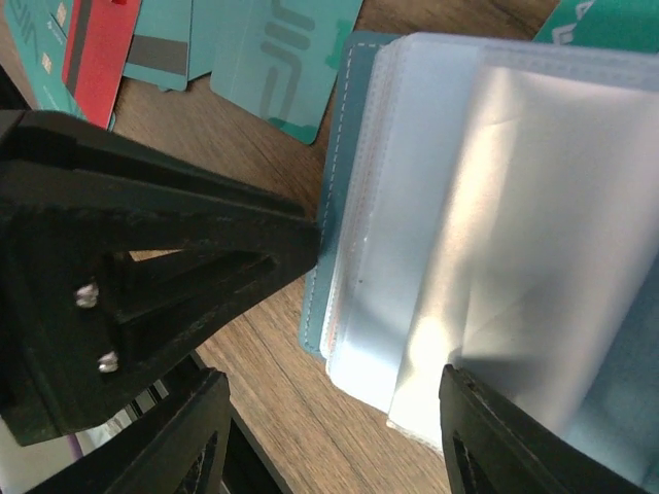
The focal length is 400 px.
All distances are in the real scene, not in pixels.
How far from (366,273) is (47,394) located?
8.1 centimetres

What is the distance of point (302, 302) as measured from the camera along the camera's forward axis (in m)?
0.15

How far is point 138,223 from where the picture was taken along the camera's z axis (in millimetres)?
87

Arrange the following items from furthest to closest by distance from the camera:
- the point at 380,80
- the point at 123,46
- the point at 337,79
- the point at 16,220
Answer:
the point at 123,46 > the point at 337,79 > the point at 380,80 > the point at 16,220

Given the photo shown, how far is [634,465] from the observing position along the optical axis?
87 mm

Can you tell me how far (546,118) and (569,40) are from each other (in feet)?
0.09

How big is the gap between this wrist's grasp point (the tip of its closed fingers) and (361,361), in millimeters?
20

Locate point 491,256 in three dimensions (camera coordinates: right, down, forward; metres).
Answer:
(0.035, 0.002, 0.086)

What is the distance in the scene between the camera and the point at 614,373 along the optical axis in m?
0.09

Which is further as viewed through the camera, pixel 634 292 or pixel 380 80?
pixel 380 80

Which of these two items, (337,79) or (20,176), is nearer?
(20,176)

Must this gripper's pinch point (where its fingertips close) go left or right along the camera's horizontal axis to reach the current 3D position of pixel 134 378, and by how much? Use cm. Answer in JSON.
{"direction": "left", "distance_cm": 5.2}

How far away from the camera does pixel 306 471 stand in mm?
165

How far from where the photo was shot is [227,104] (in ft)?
0.51

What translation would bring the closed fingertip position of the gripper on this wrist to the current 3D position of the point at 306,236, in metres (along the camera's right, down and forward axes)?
(-0.008, -0.038, 0.025)

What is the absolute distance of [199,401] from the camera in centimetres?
7.9

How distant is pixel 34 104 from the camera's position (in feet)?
0.85

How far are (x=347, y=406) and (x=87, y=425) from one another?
0.08 m

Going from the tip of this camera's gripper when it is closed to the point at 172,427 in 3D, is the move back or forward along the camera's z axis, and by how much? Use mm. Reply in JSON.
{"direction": "back", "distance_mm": 27}

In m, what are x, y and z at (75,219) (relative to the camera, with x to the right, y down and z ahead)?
(-0.049, -0.005, 0.078)

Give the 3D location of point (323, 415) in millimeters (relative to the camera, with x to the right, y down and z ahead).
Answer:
(-1, 65, 154)

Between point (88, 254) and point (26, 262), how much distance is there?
1.0 centimetres

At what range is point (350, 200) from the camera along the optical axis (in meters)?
0.12

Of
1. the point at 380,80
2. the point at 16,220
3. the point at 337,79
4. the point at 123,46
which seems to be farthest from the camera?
the point at 123,46

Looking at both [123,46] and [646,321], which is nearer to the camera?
[646,321]

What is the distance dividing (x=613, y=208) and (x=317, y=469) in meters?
0.14

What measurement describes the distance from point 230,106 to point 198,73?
0.02 m
